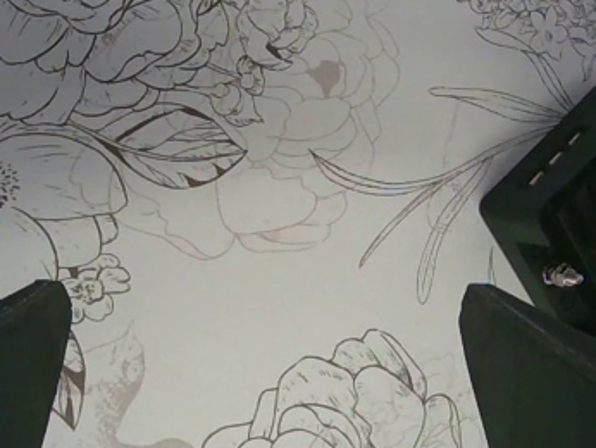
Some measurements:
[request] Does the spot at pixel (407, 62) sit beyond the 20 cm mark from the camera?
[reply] yes
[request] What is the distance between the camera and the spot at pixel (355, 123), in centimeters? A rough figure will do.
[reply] About 25 cm from the camera.
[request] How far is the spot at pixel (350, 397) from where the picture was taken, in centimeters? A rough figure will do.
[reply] About 26 cm.
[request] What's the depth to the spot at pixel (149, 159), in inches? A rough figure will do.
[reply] That's 9 in.
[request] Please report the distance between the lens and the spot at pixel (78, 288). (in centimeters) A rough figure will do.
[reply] 21 cm, roughly.
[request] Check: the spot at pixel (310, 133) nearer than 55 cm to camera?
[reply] yes
